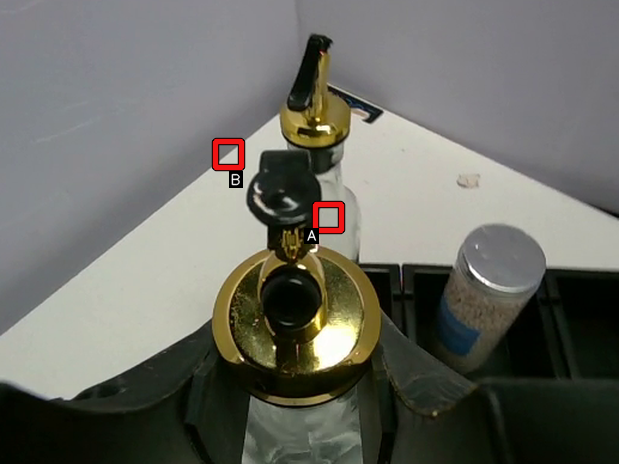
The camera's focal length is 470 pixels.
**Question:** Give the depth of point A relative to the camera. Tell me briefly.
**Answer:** Depth: 0.276 m.

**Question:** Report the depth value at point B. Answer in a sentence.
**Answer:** It's 0.614 m away.

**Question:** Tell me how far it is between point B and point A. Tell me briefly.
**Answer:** ~0.368 m

